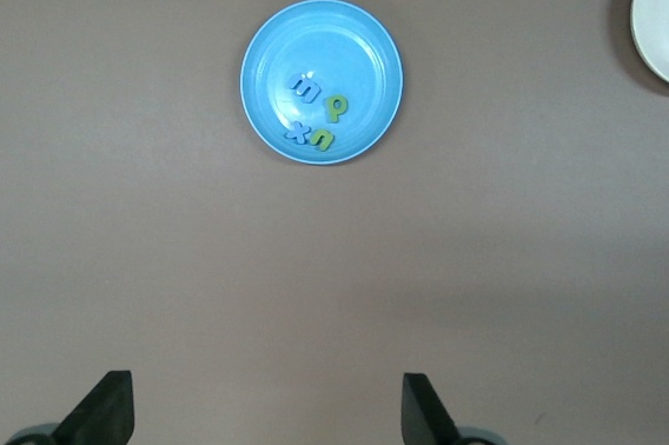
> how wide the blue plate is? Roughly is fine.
0.20 m
